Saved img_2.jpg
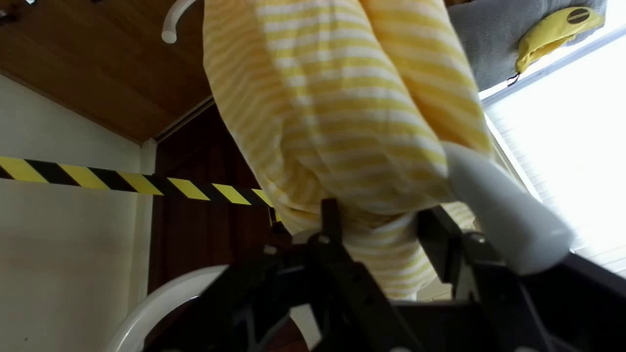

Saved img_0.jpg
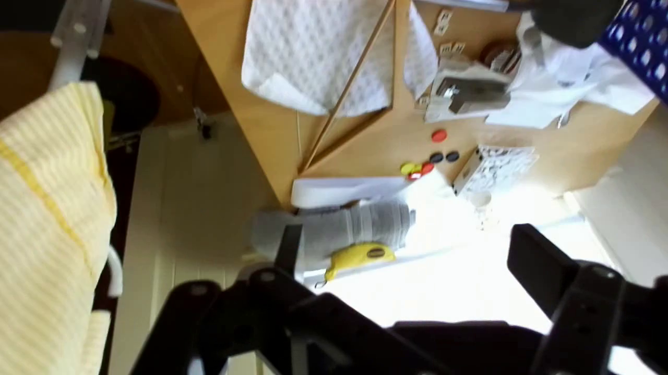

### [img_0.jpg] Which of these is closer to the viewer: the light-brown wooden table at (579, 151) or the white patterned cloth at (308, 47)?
white patterned cloth

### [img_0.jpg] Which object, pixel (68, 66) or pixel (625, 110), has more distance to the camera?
pixel (625, 110)

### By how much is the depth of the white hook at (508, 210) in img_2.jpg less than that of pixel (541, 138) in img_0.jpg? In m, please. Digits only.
0.81

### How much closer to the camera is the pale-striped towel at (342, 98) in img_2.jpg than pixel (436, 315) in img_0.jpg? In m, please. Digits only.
0.94

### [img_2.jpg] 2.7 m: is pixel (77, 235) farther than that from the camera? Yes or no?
no

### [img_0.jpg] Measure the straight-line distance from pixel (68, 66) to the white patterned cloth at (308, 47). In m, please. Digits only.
0.44

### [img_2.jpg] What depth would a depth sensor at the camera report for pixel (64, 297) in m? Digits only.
1.25

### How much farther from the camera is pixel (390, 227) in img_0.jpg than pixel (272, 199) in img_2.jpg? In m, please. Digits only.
0.76

